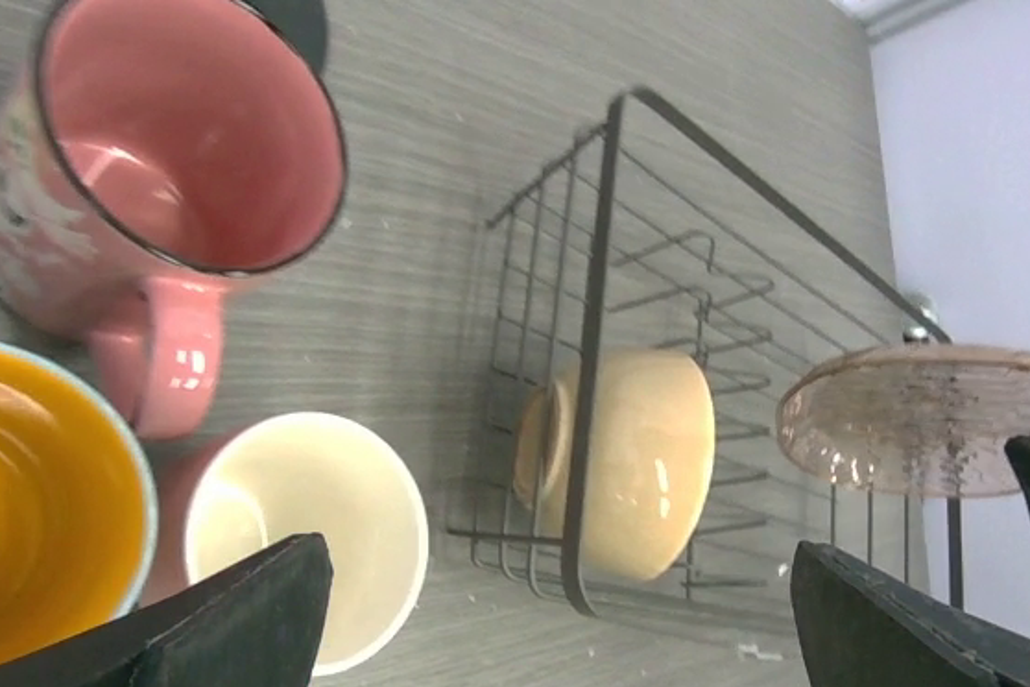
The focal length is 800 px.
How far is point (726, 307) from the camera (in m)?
0.61
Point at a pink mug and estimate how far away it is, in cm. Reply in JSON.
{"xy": [159, 180], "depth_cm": 31.7}
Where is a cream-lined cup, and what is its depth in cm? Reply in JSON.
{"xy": [307, 475], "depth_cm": 28.9}
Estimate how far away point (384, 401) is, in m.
0.39
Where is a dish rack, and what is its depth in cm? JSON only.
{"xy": [774, 322], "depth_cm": 66.3}
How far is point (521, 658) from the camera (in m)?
0.43
